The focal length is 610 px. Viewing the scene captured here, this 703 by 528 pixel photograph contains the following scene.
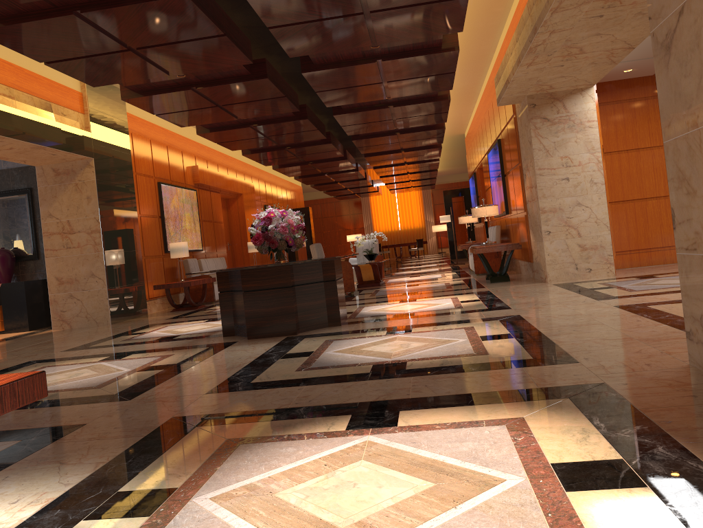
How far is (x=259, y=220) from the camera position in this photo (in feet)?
22.1

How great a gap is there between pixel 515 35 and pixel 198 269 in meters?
8.23

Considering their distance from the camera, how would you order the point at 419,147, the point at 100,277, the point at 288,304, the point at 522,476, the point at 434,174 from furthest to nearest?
the point at 434,174 > the point at 419,147 > the point at 100,277 > the point at 288,304 > the point at 522,476

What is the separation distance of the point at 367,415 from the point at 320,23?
489 cm

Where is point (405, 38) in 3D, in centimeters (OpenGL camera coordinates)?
(66, 245, -741)

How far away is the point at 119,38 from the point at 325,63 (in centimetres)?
285

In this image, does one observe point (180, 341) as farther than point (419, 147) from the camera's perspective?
No

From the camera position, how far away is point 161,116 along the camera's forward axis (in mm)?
9915

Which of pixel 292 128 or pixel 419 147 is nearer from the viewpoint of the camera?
pixel 292 128

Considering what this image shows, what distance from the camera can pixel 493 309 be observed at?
6506mm

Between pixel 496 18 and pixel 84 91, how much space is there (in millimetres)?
6798

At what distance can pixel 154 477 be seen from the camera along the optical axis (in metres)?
2.41

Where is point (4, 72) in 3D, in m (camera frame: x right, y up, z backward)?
(-4.63, 2.23, -8.12)

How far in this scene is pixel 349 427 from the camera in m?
2.78

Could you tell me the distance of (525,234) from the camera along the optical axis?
1001 centimetres

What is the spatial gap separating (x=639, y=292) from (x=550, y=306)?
3.76 feet

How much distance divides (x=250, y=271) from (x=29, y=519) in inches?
163

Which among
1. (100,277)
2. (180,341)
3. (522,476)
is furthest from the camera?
(100,277)

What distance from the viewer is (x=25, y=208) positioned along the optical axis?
11229mm

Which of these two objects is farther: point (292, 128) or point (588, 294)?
point (292, 128)

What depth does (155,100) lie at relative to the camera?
8.95m

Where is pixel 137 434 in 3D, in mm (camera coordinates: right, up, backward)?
(-1082, -982, -3077)

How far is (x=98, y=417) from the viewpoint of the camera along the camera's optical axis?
353 centimetres
